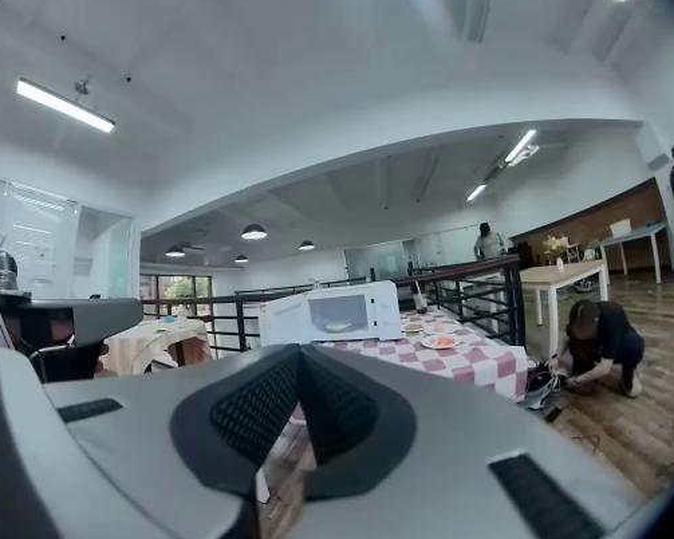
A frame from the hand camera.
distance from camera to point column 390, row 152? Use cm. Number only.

169.8

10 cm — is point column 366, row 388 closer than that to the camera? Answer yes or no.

Yes.

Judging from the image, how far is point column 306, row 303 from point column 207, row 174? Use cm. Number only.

224.9

